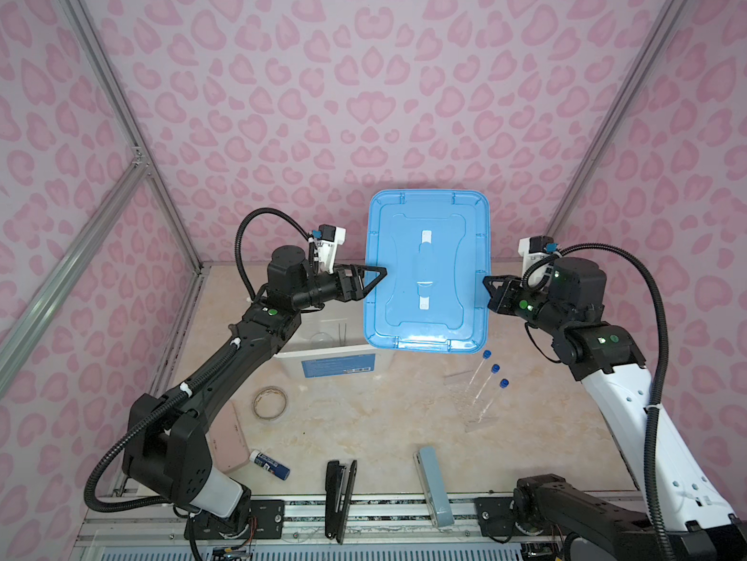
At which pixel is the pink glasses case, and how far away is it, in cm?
(227, 437), 83.5 cm
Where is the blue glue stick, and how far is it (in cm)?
(256, 456), 81.1 cm
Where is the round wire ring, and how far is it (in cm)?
(270, 402), 92.1 cm
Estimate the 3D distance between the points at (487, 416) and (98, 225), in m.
0.993
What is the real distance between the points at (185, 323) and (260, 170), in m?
0.518
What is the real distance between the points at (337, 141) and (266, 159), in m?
0.204
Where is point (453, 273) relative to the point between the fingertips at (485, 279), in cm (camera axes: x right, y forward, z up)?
-6.4, 0.8, 1.2
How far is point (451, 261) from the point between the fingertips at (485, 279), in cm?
7.7
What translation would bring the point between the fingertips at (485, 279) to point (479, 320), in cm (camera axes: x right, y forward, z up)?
-1.2, 0.1, -8.2
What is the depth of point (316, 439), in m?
0.861
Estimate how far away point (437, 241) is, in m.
0.736
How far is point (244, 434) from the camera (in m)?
0.869
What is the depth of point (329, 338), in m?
1.016
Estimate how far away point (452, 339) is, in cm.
72.2
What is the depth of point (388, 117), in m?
0.906
